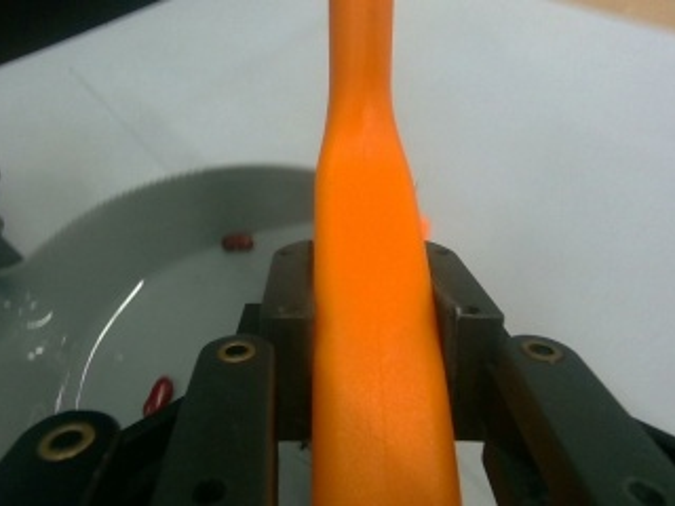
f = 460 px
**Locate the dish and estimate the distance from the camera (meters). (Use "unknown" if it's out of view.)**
x=127, y=285, 0.201m

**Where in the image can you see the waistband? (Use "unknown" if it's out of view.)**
unknown

